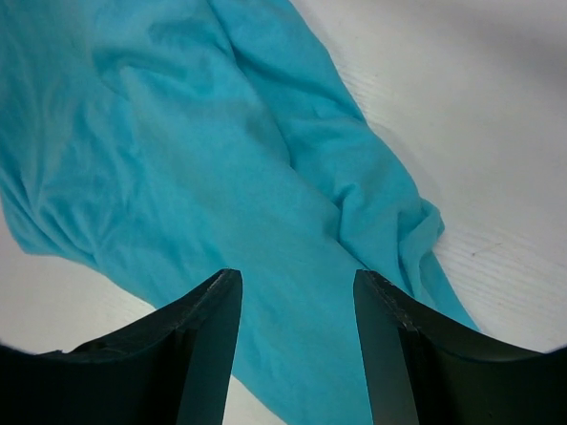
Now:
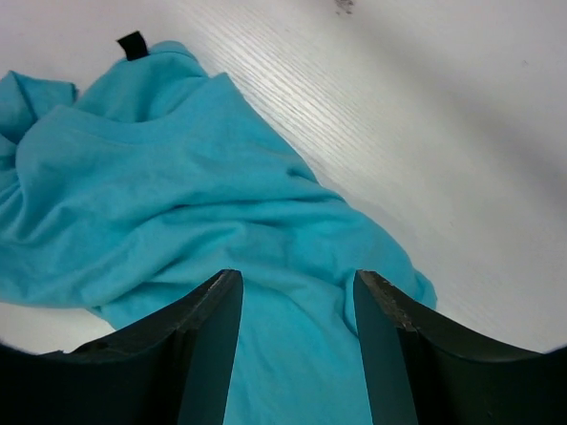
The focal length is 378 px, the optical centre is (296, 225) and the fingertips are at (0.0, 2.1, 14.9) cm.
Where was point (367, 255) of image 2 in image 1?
[367, 172]
